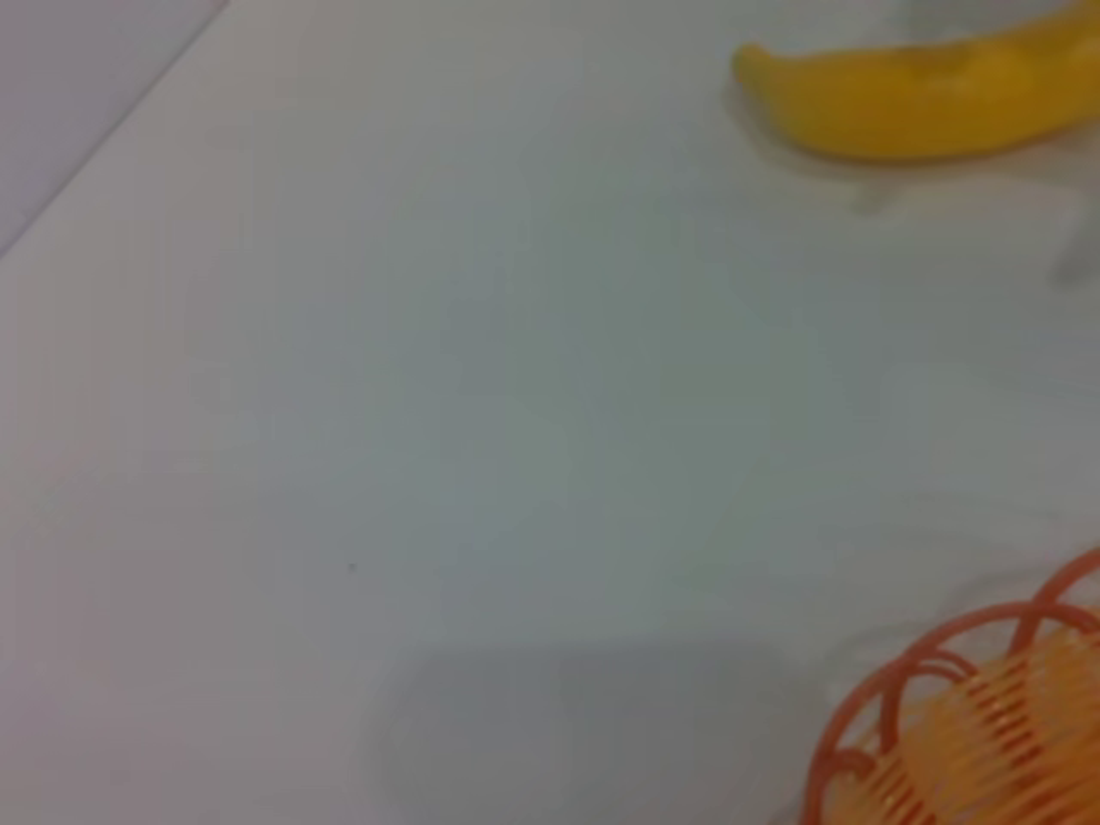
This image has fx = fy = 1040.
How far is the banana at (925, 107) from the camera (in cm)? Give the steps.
Real span ≈ 3.8 cm
Edge pixels: (917, 46), (932, 159)
Span in the image = sqrt((932 - 917)^2 + (159 - 46)^2) = 114 px
Depth = focal length * real span / span in the image = 1040 * 3.8 / 114 = 34.7 cm
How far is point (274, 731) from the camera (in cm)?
26.8
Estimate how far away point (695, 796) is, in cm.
24.2
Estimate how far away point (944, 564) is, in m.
0.27
